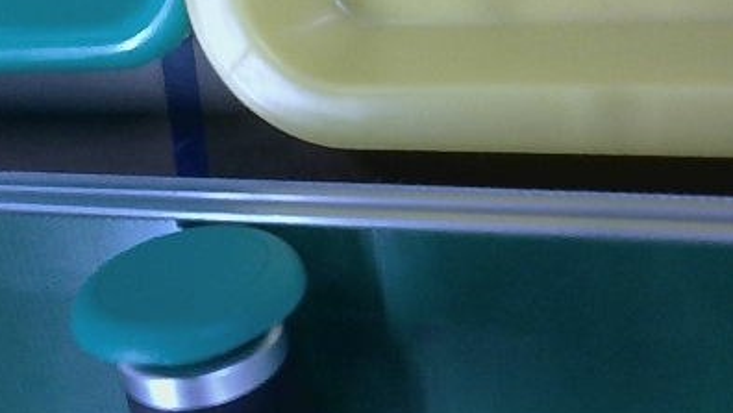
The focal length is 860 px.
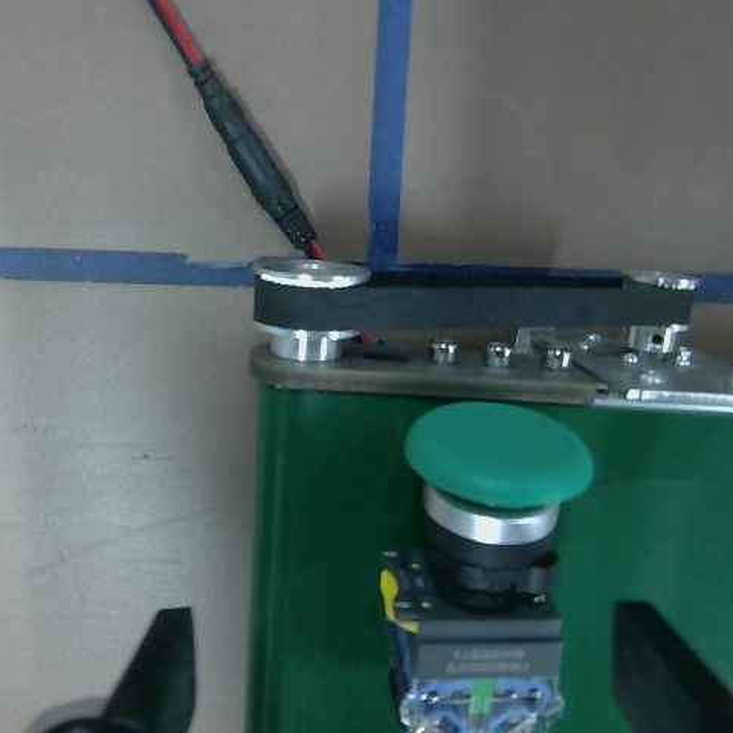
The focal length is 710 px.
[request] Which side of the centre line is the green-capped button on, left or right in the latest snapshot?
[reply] right
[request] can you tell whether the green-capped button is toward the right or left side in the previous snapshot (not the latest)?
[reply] left
